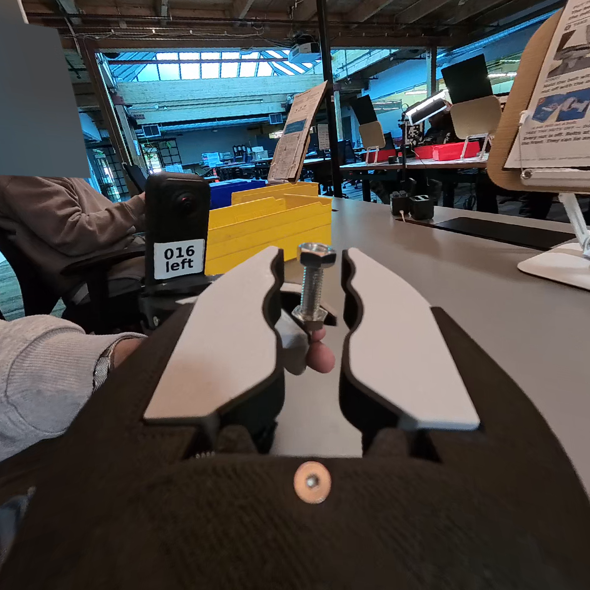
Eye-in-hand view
### Which of pixel (x=131, y=258) and pixel (x=244, y=436) is the camera farther from?
[1] pixel (x=244, y=436) [2] pixel (x=131, y=258)
[2]

### Which is the closer of the two, pixel (x=15, y=373) or pixel (x=218, y=293)?
[1] pixel (x=218, y=293) [2] pixel (x=15, y=373)
[1]

### Between pixel (x=15, y=373) and pixel (x=244, y=436), how far is it?
[1] 103.1 inches [2] 49.2 inches [3] 23.4 inches [4] 11.2 inches
[4]

